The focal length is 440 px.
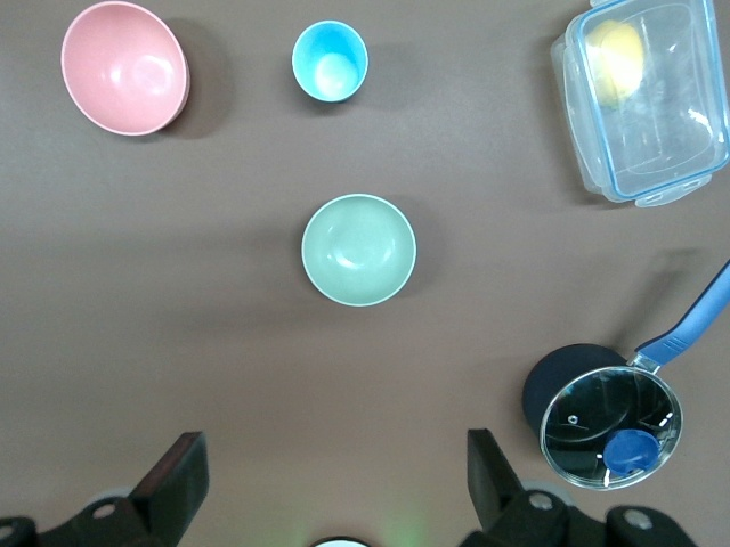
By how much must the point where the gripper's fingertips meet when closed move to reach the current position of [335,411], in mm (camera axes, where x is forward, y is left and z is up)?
(465, 35, -135)

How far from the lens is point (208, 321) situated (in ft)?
1.97

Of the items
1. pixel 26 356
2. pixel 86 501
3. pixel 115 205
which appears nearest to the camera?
pixel 115 205

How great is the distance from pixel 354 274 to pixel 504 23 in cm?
34.3

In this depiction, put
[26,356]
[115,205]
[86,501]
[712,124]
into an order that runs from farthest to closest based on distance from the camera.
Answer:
[86,501] → [26,356] → [115,205] → [712,124]

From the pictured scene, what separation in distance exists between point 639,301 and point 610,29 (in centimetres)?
33.6

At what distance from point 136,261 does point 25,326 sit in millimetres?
194

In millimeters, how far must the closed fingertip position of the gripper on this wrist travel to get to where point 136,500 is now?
71

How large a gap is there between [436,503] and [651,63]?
63.7 centimetres

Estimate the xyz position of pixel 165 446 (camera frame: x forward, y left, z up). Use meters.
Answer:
(0.648, 0.299, -0.253)

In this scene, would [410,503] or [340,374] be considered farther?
[410,503]

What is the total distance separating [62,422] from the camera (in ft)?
2.11

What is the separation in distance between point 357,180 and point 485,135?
165 millimetres

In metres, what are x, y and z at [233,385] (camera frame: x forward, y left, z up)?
(0.622, 0.190, -0.156)

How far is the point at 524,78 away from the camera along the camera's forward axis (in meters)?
0.52

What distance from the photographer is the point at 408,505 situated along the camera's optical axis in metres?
0.67

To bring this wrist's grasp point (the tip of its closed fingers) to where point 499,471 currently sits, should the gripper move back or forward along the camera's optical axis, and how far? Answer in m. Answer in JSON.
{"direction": "back", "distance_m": 0.044}

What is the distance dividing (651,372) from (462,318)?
0.24 m

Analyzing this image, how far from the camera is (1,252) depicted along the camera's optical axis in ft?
1.91

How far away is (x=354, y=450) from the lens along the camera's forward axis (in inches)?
25.34

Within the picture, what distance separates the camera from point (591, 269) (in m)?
0.57

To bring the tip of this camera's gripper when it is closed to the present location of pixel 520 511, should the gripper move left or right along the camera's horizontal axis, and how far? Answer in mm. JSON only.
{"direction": "right", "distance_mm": 46}

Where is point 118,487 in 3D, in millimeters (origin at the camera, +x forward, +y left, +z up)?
(667, 381, -324)

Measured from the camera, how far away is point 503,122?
0.53 meters

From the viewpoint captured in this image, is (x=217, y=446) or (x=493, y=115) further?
(x=217, y=446)

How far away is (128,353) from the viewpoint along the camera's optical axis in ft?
2.01

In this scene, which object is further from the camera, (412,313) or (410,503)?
(410,503)
